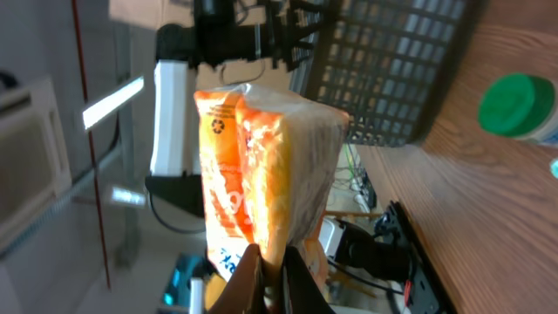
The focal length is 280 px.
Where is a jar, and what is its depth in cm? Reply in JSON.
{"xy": [518, 112], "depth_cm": 27.7}
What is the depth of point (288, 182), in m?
0.079
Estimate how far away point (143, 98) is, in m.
3.578
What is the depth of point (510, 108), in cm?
28.5
